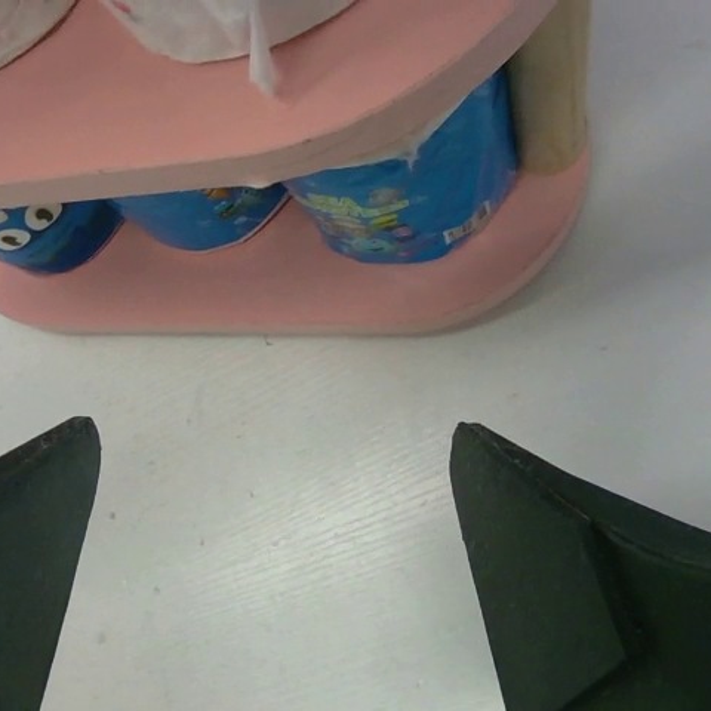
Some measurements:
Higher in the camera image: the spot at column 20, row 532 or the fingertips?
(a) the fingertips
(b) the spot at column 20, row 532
(a) the fingertips
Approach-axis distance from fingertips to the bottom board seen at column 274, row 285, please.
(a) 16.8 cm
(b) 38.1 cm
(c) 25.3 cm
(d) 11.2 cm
(a) 16.8 cm
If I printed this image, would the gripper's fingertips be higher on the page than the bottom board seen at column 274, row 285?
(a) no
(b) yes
(a) no
